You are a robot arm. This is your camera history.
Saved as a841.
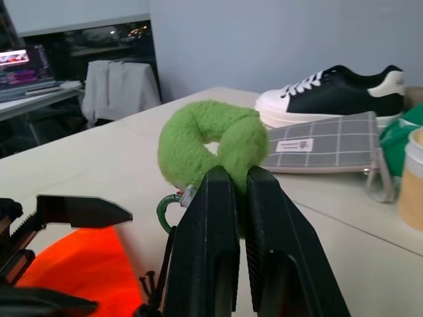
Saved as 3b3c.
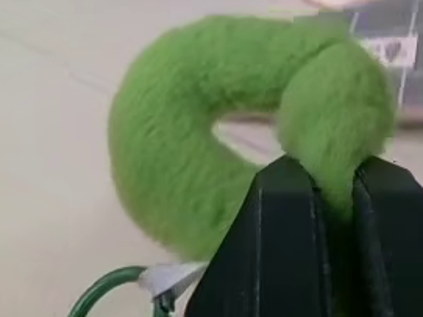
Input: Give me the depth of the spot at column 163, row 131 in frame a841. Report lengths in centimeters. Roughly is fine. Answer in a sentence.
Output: The z-distance from the camera to the spot at column 163, row 131 in frame a841 is 11 cm.
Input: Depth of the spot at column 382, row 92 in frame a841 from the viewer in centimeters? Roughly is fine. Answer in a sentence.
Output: The depth of the spot at column 382, row 92 in frame a841 is 44 cm.
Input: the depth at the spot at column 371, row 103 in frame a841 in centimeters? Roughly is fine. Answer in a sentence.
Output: The depth at the spot at column 371, row 103 in frame a841 is 45 cm.
